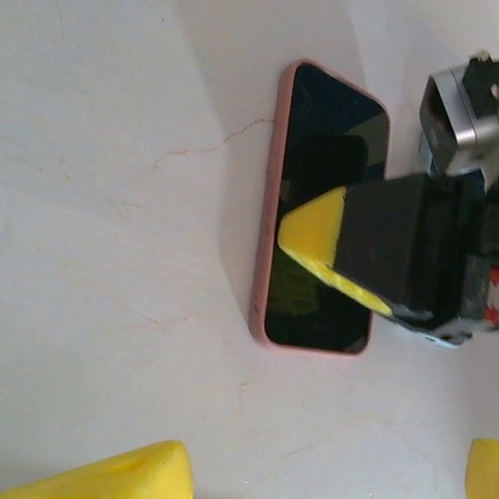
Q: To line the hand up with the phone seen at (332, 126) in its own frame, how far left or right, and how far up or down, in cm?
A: Right: 0.3 centimeters, up: 4.0 centimeters.
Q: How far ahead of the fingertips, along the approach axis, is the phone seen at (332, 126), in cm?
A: Approx. 19.9 centimeters.
